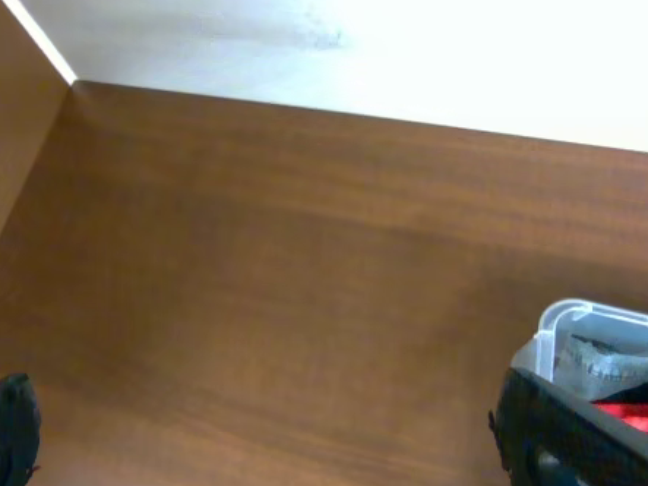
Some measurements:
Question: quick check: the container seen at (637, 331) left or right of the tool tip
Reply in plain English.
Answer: Right!

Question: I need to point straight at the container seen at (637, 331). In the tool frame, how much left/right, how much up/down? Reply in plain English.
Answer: Move the gripper 292 mm to the right and 168 mm down.

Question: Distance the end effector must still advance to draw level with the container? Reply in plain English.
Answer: Close to 233 mm.

